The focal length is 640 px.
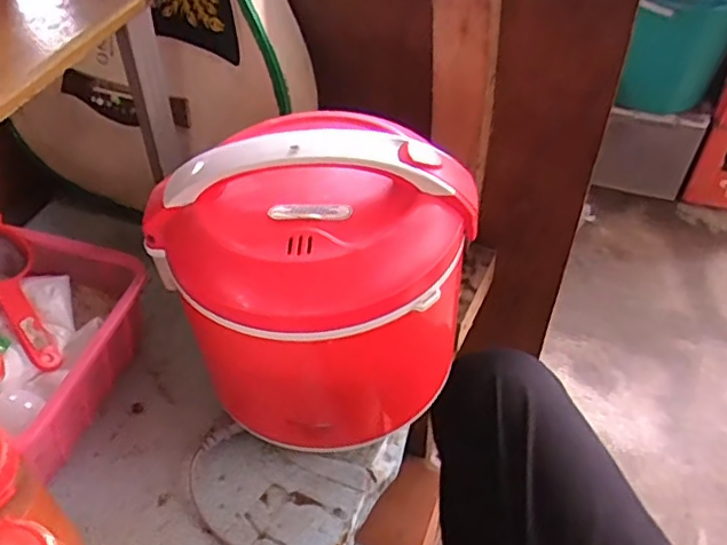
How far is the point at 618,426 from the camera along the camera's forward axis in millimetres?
1475

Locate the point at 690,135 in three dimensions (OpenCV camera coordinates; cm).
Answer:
(91.2, -38.3, 187.7)

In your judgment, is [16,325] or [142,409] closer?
[16,325]

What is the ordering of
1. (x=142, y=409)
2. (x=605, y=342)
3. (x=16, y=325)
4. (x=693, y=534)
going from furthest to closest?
(x=605, y=342), (x=693, y=534), (x=142, y=409), (x=16, y=325)

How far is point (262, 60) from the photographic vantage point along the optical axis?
1.956 feet

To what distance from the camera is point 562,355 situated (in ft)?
5.506

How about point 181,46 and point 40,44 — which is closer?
point 40,44

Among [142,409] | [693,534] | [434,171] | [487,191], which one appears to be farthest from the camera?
[693,534]

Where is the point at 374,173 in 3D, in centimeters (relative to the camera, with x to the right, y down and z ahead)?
(0.8, -6.8, 44.6)

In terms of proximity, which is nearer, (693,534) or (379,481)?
(379,481)

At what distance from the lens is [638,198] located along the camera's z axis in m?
2.022

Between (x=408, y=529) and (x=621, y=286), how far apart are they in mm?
1171

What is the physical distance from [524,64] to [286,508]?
435 millimetres

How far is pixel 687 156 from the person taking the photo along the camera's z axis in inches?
76.44

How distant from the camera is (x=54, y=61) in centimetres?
44.5

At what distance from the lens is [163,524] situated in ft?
1.692

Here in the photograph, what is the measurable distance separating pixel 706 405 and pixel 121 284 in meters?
1.454

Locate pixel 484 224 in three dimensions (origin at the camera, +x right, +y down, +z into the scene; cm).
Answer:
(13.7, -5.4, 74.7)

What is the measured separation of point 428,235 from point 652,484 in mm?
1189

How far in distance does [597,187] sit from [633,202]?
4.97 inches

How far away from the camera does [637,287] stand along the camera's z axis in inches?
71.20

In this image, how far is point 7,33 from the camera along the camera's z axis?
0.467 meters

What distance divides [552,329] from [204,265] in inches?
54.24
